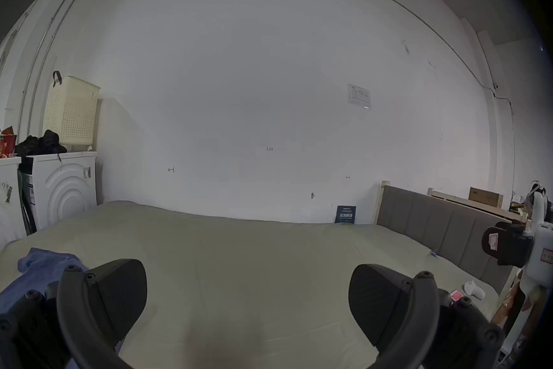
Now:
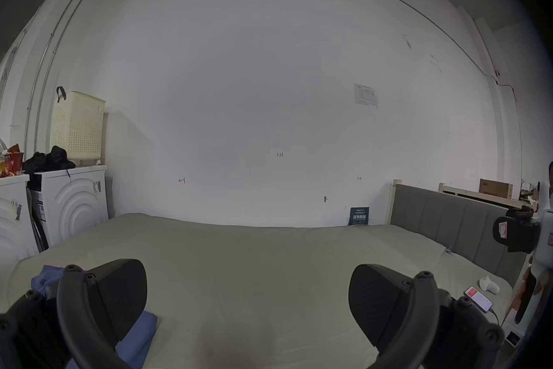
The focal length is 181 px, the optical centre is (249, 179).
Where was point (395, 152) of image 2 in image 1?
[385, 154]
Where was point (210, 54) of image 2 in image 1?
[207, 46]
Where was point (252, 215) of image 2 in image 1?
[239, 207]
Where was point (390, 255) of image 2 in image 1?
[374, 254]
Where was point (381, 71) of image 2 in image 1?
[377, 73]
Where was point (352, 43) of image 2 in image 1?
[350, 44]
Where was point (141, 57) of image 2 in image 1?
[139, 45]
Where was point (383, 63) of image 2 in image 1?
[380, 66]
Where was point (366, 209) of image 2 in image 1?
[353, 208]
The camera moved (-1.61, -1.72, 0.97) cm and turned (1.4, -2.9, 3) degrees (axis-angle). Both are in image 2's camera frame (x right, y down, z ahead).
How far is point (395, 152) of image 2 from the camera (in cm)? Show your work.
Same point in image 1: (385, 154)
Lens distortion: too large to triangulate
Depth by eye ≈ 114.4 cm
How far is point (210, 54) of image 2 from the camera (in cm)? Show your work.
Same point in image 1: (207, 46)
Lens distortion: too large to triangulate
Depth by eye ≈ 105.9 cm
